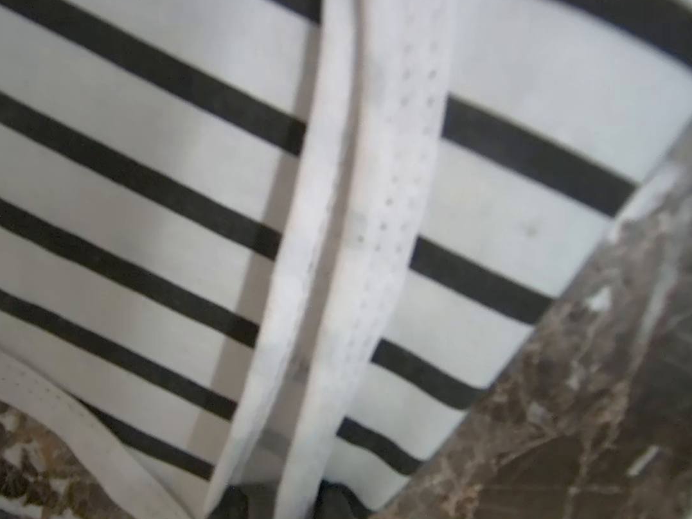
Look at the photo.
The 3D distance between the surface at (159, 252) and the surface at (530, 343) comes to 7.0 cm.
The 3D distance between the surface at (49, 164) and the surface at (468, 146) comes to 7.2 cm.
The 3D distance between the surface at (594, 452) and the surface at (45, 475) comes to 12.4 cm.
